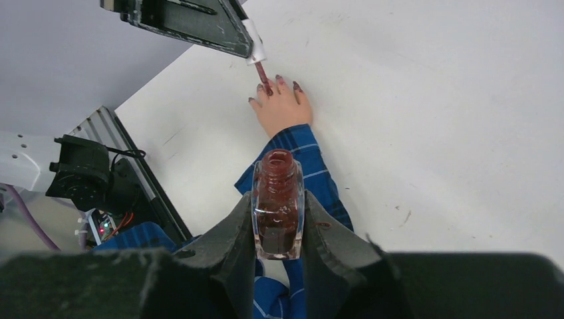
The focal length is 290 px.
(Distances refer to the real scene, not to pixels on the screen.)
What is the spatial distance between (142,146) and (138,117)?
3.39 inches

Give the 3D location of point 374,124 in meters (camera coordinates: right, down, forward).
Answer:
(0.138, -0.056, 0.429)

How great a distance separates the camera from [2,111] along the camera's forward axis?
22.94 inches

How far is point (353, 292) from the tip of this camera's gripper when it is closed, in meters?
0.101

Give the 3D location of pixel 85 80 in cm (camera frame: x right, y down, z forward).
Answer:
(-43.7, -18.0, 63.1)

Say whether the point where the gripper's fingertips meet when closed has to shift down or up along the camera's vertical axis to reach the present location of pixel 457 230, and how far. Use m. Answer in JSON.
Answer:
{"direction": "down", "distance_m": 0.062}

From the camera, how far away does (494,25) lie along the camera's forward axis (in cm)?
45.0

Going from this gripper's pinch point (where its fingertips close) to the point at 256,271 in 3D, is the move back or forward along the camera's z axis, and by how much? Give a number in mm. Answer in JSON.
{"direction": "forward", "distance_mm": 212}

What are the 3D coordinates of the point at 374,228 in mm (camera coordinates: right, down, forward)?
(115, 83, 360)

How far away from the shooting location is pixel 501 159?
351 millimetres

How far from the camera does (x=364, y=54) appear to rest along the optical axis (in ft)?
1.645

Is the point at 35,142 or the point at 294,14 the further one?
the point at 294,14

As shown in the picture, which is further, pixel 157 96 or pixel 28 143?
pixel 157 96

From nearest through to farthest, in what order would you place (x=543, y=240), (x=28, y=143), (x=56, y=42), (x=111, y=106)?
(x=543, y=240) → (x=28, y=143) → (x=56, y=42) → (x=111, y=106)

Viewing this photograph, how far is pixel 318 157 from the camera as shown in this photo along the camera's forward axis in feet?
1.236

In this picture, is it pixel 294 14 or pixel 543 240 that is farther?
pixel 294 14

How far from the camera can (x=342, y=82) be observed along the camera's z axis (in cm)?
48.7

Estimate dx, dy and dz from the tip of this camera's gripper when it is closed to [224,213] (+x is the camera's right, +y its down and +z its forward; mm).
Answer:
(-87, 61, 287)

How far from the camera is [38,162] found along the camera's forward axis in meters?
0.370

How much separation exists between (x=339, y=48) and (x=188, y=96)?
1.041 feet

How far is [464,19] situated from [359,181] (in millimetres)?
340

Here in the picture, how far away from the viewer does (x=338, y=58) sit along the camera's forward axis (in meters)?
0.518

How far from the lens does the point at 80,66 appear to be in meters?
0.607

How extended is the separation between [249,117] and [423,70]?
297mm

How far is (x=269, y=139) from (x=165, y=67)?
40.7 cm

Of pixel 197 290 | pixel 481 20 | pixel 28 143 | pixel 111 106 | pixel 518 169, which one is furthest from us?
pixel 111 106

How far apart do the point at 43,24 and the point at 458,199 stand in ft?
2.448
